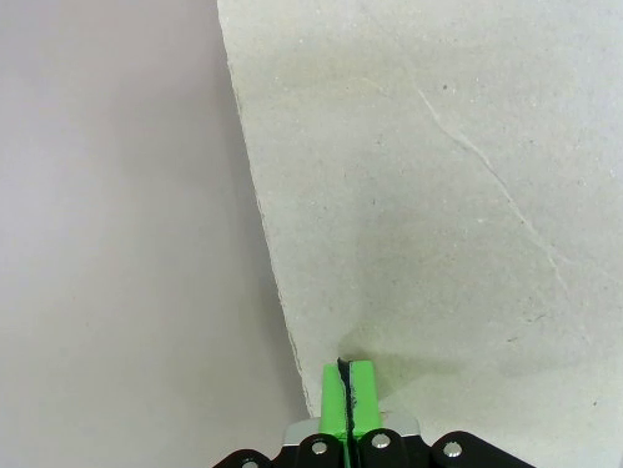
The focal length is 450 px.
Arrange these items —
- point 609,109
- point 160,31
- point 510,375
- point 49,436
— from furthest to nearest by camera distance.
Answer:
point 49,436, point 160,31, point 510,375, point 609,109

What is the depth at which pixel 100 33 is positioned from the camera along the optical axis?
19.9 centimetres

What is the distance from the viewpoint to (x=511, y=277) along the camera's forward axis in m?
0.13

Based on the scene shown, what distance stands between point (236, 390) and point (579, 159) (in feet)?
0.69

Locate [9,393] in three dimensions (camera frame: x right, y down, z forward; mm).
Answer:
(-235, 120, 280)

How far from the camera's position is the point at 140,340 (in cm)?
24.5

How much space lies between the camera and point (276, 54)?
122mm

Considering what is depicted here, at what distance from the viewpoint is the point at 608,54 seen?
0.335 ft

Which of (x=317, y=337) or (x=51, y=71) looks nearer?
(x=317, y=337)

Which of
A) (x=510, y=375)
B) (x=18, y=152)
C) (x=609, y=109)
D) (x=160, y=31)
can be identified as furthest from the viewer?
(x=18, y=152)

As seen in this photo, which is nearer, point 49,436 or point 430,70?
point 430,70

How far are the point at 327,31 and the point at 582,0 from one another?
74 millimetres

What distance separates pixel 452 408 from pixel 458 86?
106 millimetres

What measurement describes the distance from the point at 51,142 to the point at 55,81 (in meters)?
0.03

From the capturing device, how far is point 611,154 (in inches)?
4.33

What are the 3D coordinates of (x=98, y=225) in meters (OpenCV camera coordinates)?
(-0.116, -0.006, 0.228)

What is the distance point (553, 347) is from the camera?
13.0 centimetres

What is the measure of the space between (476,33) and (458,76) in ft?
0.04

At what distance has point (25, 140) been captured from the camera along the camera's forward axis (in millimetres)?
220

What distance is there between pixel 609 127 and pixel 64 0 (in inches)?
9.95

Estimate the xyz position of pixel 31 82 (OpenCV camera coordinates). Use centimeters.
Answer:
(-15.6, -8.7, 21.0)

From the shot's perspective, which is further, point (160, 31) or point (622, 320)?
point (160, 31)

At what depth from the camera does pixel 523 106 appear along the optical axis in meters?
0.11
